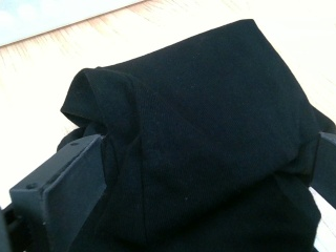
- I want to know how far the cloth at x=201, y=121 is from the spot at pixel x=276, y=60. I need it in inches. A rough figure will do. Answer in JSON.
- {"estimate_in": 3}
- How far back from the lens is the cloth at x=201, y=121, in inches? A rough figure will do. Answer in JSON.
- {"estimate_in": 4}
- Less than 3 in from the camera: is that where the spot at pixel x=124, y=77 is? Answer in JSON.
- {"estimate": false}
